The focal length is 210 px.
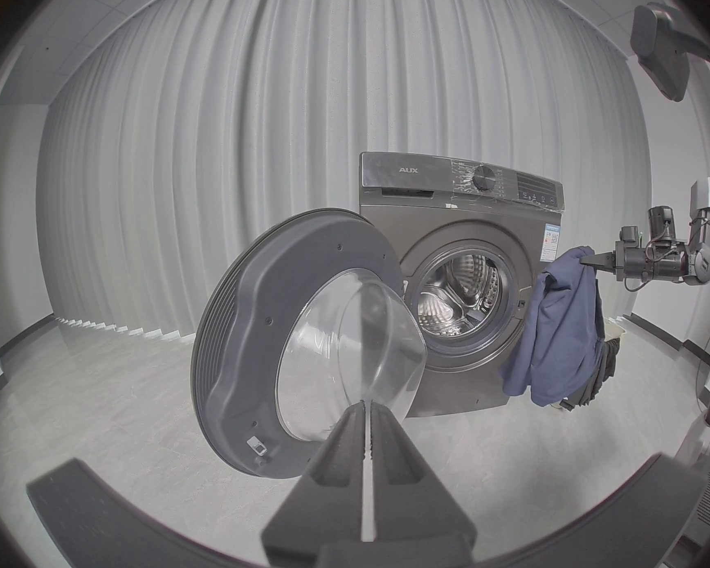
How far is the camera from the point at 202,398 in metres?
0.166

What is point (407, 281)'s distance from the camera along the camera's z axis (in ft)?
1.770

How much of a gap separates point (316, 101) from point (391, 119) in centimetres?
36.8

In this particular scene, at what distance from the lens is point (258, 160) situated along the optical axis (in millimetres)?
896

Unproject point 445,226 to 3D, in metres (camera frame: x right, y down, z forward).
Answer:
(0.222, -0.143, 0.490)

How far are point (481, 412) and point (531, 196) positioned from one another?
0.782m

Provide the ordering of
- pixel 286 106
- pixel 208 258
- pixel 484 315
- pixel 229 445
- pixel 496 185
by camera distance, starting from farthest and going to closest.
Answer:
1. pixel 208 258
2. pixel 286 106
3. pixel 484 315
4. pixel 496 185
5. pixel 229 445

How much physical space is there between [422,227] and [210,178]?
1.078m

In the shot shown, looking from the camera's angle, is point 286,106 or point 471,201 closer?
point 471,201

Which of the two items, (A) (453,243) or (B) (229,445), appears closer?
(B) (229,445)

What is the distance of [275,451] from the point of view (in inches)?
8.82

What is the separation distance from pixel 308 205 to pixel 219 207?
47.0 cm

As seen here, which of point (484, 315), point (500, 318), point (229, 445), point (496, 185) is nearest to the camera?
point (229, 445)

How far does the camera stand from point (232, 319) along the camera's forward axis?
0.622ft

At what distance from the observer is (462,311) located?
85.6cm

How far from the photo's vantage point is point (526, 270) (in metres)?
0.508

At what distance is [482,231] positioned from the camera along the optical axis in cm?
48.7

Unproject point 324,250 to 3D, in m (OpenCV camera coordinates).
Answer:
(-0.037, -0.040, 0.250)

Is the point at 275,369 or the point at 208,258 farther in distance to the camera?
the point at 208,258

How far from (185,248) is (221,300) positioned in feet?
3.939

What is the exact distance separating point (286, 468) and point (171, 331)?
59.43 inches

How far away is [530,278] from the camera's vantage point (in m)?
0.513

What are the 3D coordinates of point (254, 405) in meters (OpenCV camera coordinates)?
(-0.110, 0.131, 0.197)
